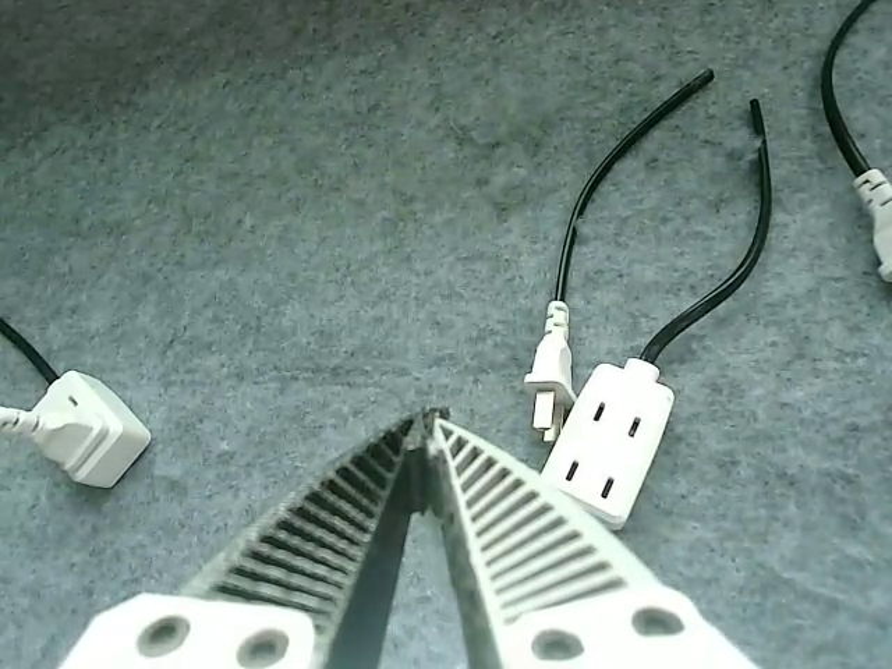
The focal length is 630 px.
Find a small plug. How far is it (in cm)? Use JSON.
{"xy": [874, 188], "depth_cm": 21.9}
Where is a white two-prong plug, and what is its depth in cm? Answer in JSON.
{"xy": [78, 424], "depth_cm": 24.9}
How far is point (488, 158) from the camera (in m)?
0.281
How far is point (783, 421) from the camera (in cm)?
20.9
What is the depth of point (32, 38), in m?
0.414
